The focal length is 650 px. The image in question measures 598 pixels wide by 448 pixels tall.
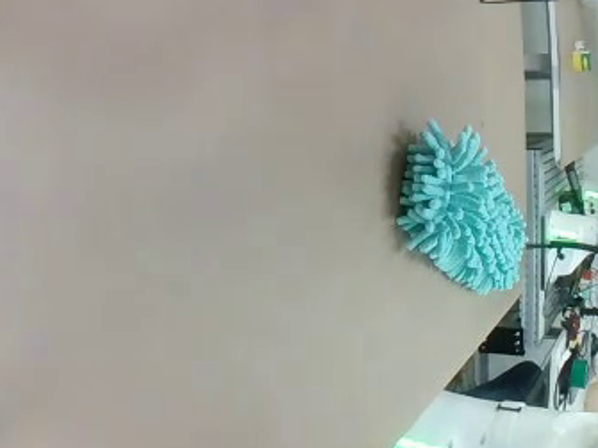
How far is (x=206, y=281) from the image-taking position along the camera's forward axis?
32.7cm

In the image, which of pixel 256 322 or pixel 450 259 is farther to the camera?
pixel 450 259

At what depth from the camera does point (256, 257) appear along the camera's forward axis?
1.186 ft

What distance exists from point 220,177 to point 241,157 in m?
0.020

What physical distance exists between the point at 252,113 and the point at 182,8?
0.075 m

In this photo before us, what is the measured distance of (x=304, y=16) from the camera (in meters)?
0.396

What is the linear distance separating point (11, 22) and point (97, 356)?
0.142 m

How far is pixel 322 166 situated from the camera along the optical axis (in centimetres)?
42.0

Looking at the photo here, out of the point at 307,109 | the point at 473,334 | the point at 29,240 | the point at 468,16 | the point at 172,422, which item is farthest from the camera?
the point at 473,334

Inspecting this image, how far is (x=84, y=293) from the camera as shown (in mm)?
260

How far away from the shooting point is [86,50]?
0.257 metres

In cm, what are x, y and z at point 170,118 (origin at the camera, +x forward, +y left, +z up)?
(30.1, 6.1, 5.1)

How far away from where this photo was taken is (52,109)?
244 millimetres

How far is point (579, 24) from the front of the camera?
197.9 centimetres

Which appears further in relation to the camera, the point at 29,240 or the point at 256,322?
the point at 256,322

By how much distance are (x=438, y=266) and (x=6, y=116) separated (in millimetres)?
459

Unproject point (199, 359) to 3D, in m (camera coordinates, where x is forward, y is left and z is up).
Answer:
(0.322, 0.051, -0.068)

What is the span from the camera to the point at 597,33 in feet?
8.056

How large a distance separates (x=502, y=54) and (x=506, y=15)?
67 mm

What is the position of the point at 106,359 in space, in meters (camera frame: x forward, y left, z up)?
(0.269, 0.084, -0.057)

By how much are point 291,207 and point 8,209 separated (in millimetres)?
194

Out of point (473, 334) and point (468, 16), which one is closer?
point (468, 16)

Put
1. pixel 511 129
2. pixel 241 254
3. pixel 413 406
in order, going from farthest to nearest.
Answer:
pixel 511 129
pixel 413 406
pixel 241 254
